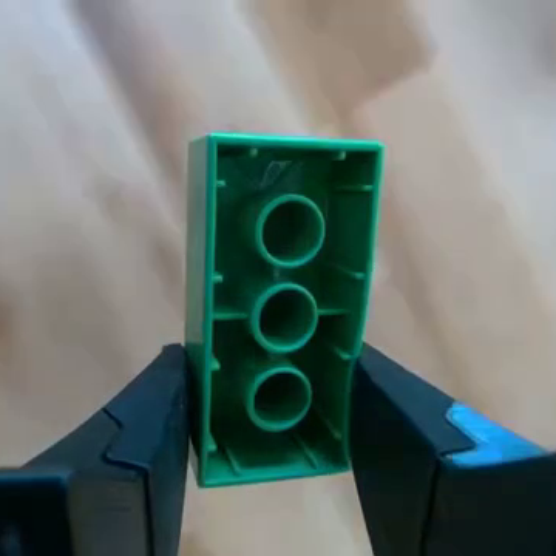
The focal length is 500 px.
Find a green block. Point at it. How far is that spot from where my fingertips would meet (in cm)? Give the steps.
Where the fingertips would meet: pixel (264, 364), depth ≈ 10.9 cm
Green block: pixel (283, 190), depth ≈ 9.8 cm
Ahead = object depth − fingertip depth = 9.8 − 10.9 = -1.1 cm
Right of the fingertips ≈ 0.3 cm
Down from the fingertips ≈ -3.6 cm
Straight-line distance = √(ahead² + right² + down²) = √((-1.1)² + 0.3² + (-3.6)²) = 3.8 cm
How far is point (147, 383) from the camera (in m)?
0.085
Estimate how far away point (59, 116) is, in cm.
14.1
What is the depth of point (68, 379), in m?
0.146
